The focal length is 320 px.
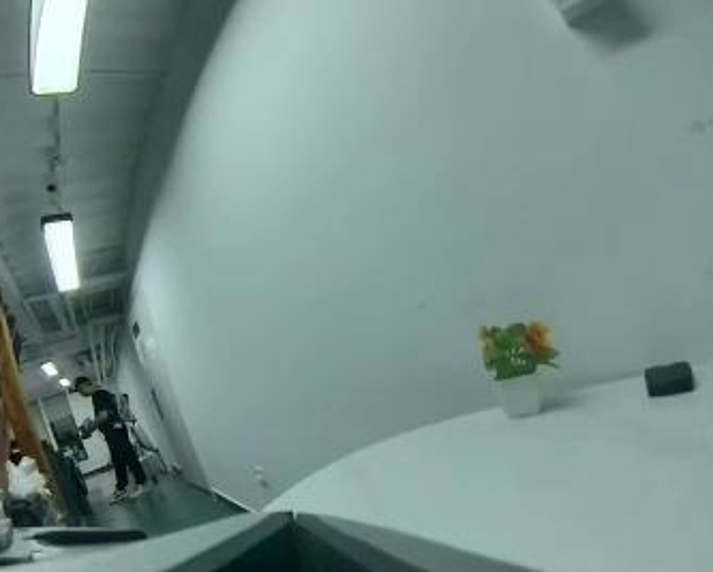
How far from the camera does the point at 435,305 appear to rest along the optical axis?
69.0 cm

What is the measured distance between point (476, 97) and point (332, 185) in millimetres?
398

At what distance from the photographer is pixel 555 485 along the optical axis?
27.5cm

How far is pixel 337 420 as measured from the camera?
96.8 centimetres

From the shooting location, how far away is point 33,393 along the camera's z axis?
285.2cm

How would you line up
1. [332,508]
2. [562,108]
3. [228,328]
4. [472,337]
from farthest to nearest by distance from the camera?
[228,328], [472,337], [562,108], [332,508]

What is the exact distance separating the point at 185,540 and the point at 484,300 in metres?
0.624

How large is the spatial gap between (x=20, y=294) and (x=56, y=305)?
509 millimetres

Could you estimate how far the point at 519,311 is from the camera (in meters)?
0.571

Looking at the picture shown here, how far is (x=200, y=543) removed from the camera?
0.207 ft

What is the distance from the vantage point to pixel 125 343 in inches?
133.61

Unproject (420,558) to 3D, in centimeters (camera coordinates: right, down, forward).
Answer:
(1.9, 6.8, 6.5)

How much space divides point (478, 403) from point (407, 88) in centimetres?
66.3

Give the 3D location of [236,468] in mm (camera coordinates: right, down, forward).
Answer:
(-741, 1134, 1718)

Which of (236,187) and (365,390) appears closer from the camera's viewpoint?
(365,390)

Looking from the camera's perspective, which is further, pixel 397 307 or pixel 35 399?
pixel 35 399

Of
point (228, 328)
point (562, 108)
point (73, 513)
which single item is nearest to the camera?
point (562, 108)

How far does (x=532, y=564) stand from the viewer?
0.185 metres

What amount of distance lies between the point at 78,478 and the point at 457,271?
4496 mm

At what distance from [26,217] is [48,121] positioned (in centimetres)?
99.2

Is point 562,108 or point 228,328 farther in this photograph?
point 228,328

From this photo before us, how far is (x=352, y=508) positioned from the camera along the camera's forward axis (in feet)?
1.169

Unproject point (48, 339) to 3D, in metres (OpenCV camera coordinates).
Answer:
(-3.931, 0.495, 3.012)
